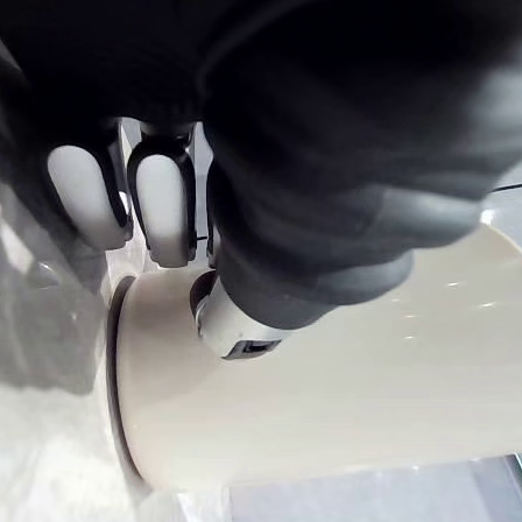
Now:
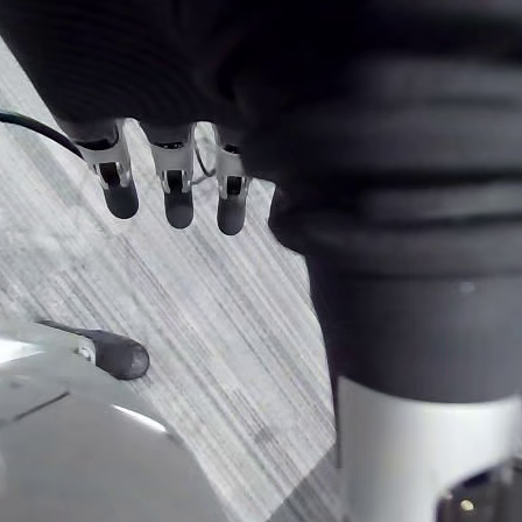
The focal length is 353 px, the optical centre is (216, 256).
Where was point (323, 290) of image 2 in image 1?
on the gripper
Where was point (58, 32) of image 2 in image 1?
on the gripper
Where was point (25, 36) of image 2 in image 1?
on the gripper
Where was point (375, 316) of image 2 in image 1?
on the gripper
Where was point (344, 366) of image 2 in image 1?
on the gripper
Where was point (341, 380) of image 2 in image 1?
on the gripper
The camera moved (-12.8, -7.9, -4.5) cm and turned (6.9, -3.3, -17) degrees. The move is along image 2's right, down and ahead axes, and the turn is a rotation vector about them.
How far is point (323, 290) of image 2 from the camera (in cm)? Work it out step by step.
Same point in image 1: it moves with the camera, so can't triangulate
Estimated depth ≈ 6.8 cm
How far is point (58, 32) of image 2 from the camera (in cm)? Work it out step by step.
Same point in image 1: it moves with the camera, so can't triangulate
Estimated depth ≈ 6.6 cm
